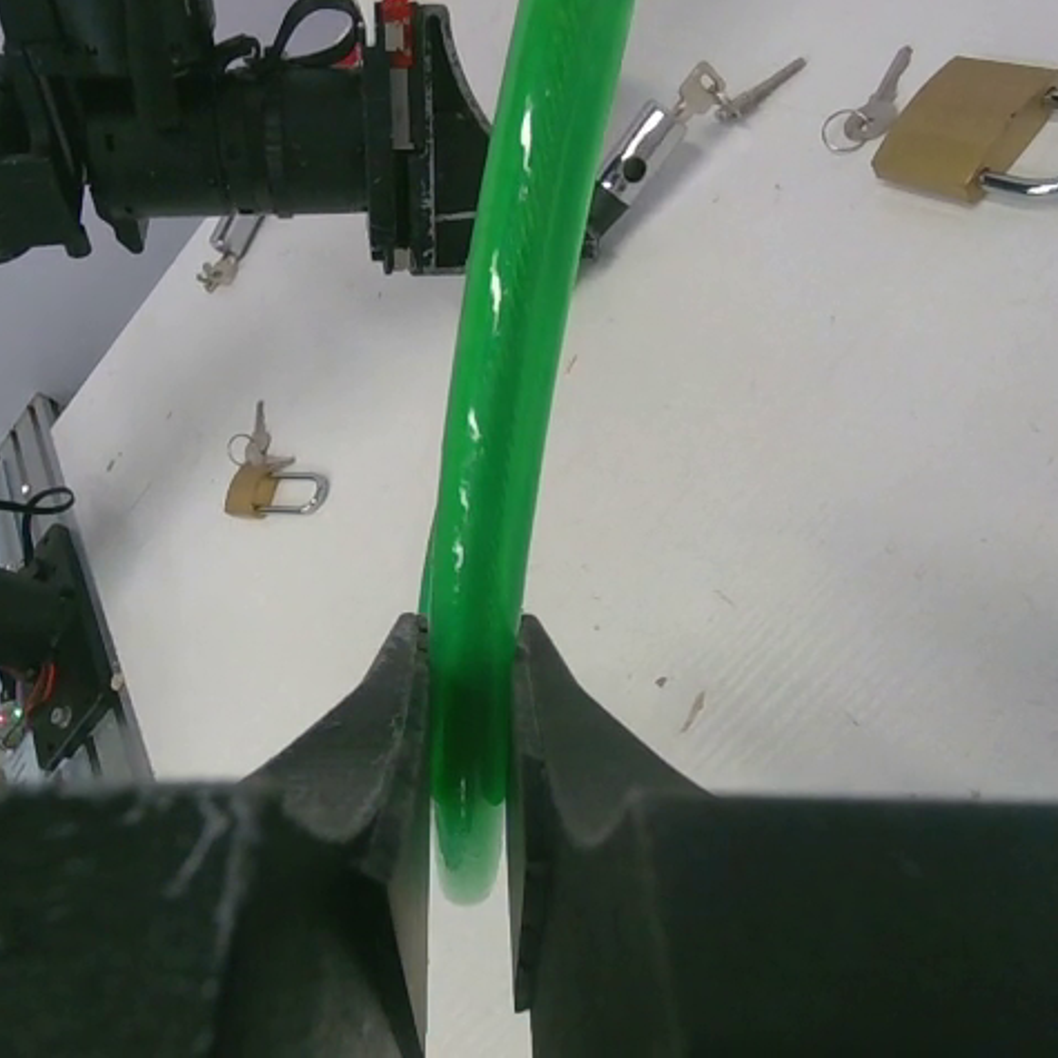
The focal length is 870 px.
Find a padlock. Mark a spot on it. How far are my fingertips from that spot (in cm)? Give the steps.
Where the fingertips would meet: pixel (473, 632), depth ≈ 14.9 cm
Padlock: pixel (952, 145), depth ≈ 29.3 cm
Forward = object depth − fingertip depth = 29.3 − 14.9 = 14.4 cm
Right of the fingertips ≈ 16.2 cm
Down from the fingertips ≈ -14.9 cm
Straight-line distance = √(forward² + right² + down²) = √(14.4² + 16.2² + (-14.9)²) = 26.3 cm
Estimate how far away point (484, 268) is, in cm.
9.7
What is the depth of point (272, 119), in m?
0.328
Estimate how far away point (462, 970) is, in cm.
30.5
